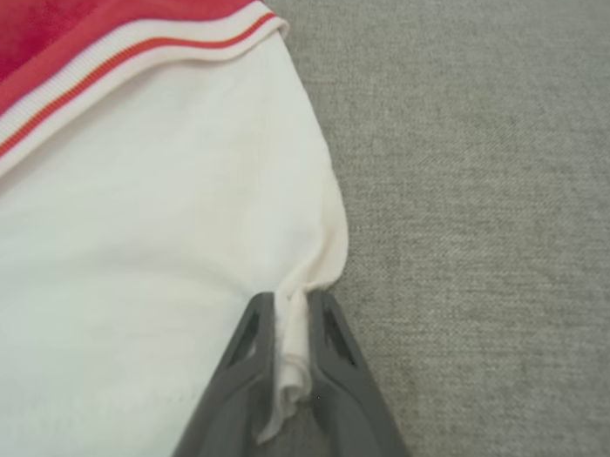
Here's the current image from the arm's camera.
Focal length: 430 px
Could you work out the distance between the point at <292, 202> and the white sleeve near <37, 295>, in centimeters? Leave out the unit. 6.5
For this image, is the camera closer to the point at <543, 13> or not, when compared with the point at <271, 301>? No
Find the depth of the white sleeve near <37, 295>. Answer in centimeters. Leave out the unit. 9.8
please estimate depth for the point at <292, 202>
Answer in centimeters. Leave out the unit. 11.1
